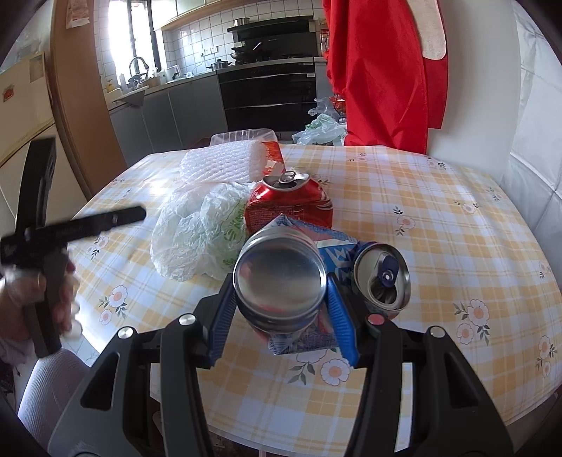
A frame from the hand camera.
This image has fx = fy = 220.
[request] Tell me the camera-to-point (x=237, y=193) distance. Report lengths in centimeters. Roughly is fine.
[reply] 27 centimeters
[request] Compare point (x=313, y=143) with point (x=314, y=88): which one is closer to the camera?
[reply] point (x=313, y=143)
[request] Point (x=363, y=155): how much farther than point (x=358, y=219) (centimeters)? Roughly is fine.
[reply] 17 centimeters
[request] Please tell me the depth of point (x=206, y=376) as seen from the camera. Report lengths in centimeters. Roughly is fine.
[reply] 16 centimeters
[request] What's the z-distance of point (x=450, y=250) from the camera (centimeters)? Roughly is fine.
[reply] 24 centimeters
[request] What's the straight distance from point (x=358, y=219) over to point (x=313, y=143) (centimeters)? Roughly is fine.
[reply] 92 centimeters
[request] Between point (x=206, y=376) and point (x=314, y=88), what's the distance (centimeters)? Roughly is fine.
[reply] 194 centimeters
